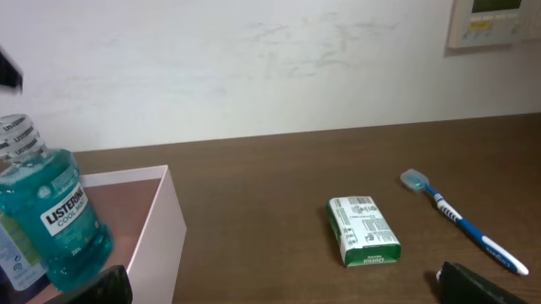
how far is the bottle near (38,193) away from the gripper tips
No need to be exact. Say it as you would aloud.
two hundred sixty-four millimetres
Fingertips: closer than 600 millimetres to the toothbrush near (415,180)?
yep
